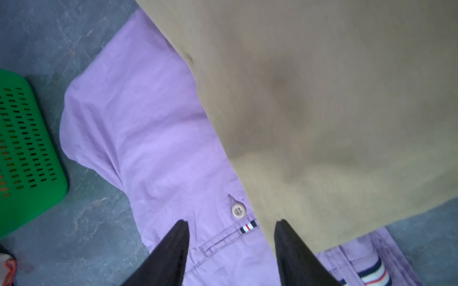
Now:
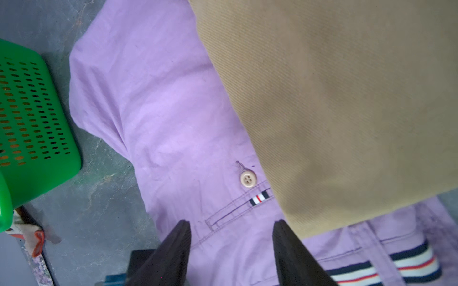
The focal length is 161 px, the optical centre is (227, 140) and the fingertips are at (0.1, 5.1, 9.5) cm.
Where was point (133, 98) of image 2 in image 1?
[131, 136]
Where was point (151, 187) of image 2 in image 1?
[148, 219]
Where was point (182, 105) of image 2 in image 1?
[179, 146]
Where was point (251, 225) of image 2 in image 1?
[242, 250]
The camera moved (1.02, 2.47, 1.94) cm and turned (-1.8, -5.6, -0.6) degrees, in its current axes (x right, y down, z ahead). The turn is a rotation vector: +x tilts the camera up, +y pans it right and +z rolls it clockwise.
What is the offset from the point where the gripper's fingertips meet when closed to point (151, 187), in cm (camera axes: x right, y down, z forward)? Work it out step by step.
Match in image 1: (148, 219)
Lens distortion: small, but non-square pixels can throw off triangulation
Depth by eye ≈ 18.9 cm
Right of the camera ≈ -9.0 cm
Down from the camera ≈ 5.2 cm
From the fingertips = (right, down, depth) − fingertips = (-9.0, 5.2, 18.9) − (0.1, 5.1, 9.5) = (-9.1, 0.1, 9.4) cm
Between the fingers? no
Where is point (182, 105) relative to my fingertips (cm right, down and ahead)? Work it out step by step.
Match in image 1: (179, 146)
Lens distortion: small, but non-square pixels can throw off triangulation
Depth by eye ≈ 15.1 cm
Right of the camera ≈ -4.3 cm
Down from the camera ≈ -3.1 cm
From the fingertips = (right, down, depth) − fingertips = (-4.3, -3.1, 15.1) − (0.1, 5.1, 9.5) = (-4.4, -8.2, 5.6) cm
Between the fingers? no
